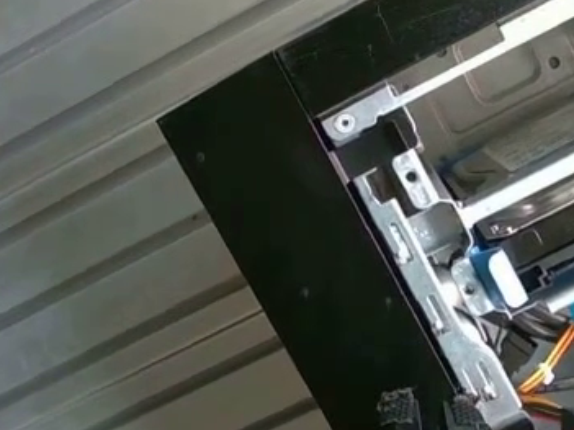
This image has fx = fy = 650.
<question>Looking at this photo, what's the depth of point x=435, y=149 in inches?</question>
<answer>12.7</answer>
<question>Looking at this photo, what's the depth of point x=399, y=226 in inches?</question>
<answer>6.6</answer>
<question>Looking at this photo, what's the depth of point x=80, y=206 in inches?</question>
<answer>14.3</answer>
